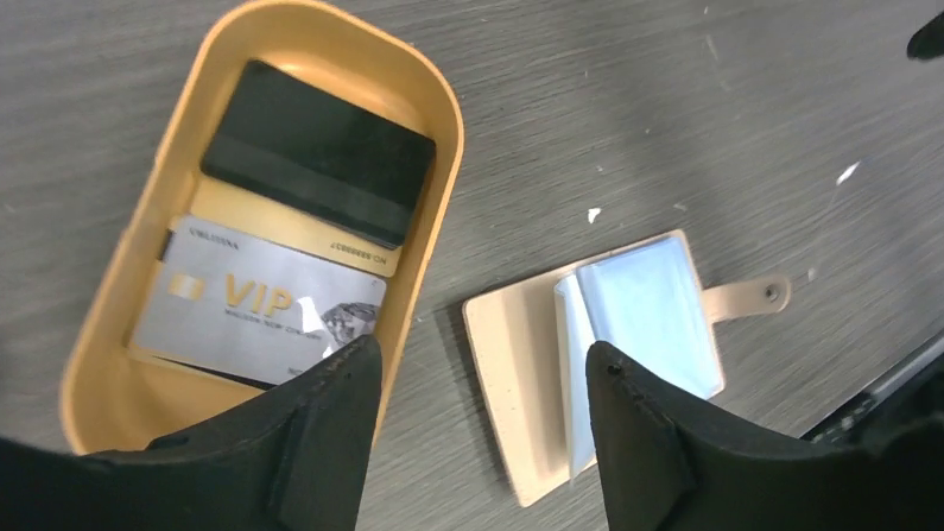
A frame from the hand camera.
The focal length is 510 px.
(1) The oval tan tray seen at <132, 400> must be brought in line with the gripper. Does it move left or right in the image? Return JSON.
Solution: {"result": "right"}
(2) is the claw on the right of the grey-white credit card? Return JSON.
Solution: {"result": true}
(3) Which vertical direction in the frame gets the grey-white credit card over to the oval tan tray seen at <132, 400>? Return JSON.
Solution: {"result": "down"}
